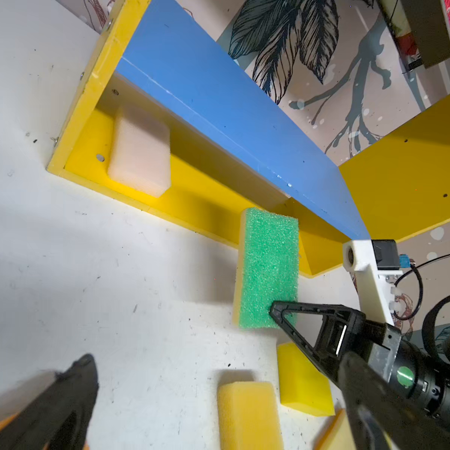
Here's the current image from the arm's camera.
**Question:** Is the green sponge at <267, 267> situated within 38 cm of the tips of the gripper's fingers, straight-line? Format: JSON
**Answer:** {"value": true}

**Question:** Can you tell me if the pale sponge at <140, 169> is right or left of the green sponge at <267, 267> in this shot? Format: JSON
**Answer:** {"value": "left"}

**Question:** Starting at the pale sponge at <140, 169> in the picture, would you move down or up to reach the green sponge at <267, 267>? Format: JSON
**Answer:** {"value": "down"}

**Question:** Would the fingertips go beyond being level with the pale sponge at <140, 169> if the gripper moved 49 cm the way it points? Format: JSON
**Answer:** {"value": true}

